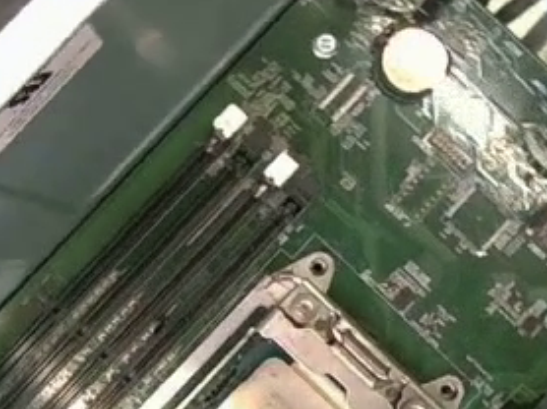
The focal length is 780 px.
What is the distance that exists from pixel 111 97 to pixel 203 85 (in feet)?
0.223

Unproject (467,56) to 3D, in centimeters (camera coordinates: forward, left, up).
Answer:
(25.1, -6.0, 4.6)

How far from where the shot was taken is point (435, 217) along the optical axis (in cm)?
24.7

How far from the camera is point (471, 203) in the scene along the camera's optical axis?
0.248 m

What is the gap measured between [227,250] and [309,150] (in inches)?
1.60

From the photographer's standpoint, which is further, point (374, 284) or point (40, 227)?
point (374, 284)

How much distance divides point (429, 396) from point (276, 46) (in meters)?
0.118

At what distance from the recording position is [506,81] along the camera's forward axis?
9.89 inches

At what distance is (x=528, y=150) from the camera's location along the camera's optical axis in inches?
9.85

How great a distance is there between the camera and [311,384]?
23.4 centimetres

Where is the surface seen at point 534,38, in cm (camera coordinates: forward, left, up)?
(26.8, -8.7, 5.5)

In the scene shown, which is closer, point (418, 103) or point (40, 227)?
point (40, 227)

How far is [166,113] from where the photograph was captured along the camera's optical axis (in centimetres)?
23.2

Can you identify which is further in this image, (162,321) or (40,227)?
(162,321)

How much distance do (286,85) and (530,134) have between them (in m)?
0.078

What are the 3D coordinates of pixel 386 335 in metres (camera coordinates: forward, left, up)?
(0.244, -0.035, -0.041)

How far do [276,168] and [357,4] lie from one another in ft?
0.202

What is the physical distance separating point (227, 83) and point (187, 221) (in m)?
0.045

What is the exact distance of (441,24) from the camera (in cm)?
25.1

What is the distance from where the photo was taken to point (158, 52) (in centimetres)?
17.6

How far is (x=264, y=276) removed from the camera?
24.0cm
